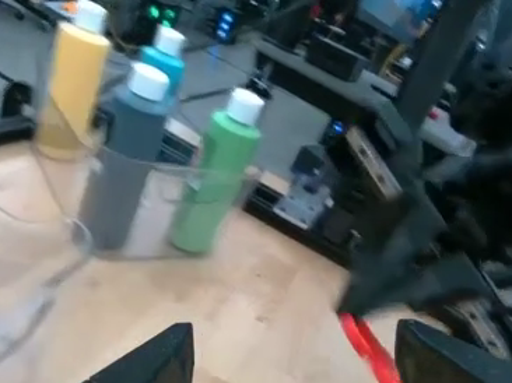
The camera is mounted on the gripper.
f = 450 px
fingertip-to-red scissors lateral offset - Right 52 millimetres
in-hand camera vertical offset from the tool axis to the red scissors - Down 70 millimetres
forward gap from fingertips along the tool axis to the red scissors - 106 millimetres
